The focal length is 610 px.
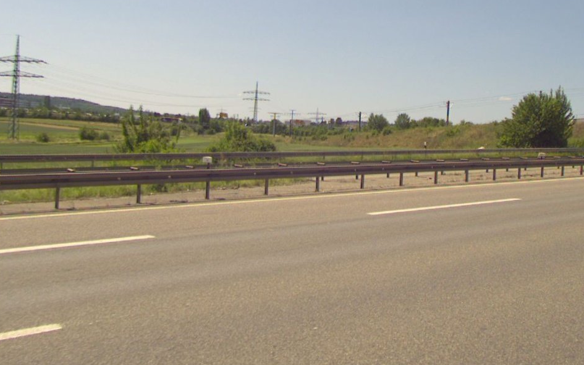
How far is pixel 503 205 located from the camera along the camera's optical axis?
1467 centimetres

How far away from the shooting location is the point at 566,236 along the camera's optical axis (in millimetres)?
9874

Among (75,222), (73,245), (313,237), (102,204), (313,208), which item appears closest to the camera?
(73,245)

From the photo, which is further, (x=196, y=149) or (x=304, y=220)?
(x=196, y=149)

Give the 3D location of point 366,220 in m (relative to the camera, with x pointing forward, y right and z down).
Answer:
(11.70, 1.42, 0.70)

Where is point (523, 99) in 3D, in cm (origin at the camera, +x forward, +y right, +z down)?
(6875, 2626, -908)

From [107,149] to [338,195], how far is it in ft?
71.4

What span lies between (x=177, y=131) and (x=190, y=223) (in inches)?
1014

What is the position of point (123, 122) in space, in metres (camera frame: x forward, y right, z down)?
(34.60, -9.48, -3.29)

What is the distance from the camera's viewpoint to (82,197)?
16.7m

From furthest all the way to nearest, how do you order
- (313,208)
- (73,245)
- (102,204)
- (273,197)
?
(273,197), (102,204), (313,208), (73,245)

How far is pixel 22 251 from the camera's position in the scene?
8393mm

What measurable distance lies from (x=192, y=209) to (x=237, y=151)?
2411 centimetres

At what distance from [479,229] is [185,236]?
5083 millimetres

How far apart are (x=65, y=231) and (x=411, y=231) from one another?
5.74 meters

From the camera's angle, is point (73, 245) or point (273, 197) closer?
point (73, 245)

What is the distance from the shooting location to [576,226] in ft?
36.3

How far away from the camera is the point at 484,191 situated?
19.0 meters

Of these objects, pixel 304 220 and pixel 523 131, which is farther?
pixel 523 131

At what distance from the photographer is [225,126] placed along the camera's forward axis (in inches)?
1562

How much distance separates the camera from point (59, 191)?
46.0 ft

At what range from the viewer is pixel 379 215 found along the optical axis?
12.6 meters

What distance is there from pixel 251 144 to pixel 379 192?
21.6m
